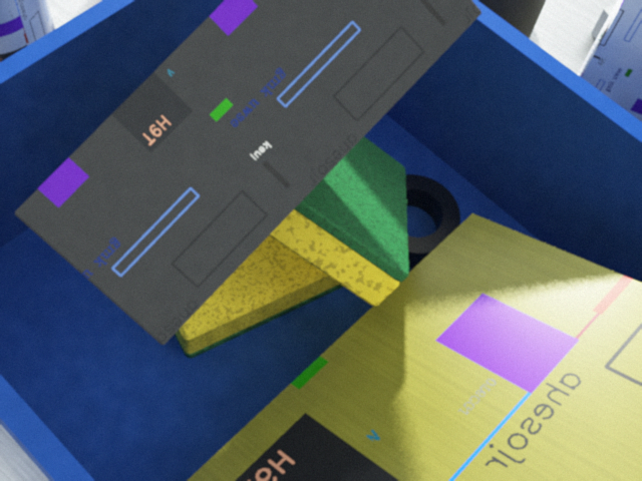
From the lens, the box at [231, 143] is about 31.5 centimeters away.
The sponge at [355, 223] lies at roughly 39.3 centimeters from the camera.
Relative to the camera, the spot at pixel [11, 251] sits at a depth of 47.7 centimeters.
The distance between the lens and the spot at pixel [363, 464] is 35.8 centimeters.
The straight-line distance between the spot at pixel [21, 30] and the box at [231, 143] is 24.6 centimeters.
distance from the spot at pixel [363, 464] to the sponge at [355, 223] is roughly 10.7 centimeters
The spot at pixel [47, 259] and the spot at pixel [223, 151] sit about 20.4 centimeters from each other.
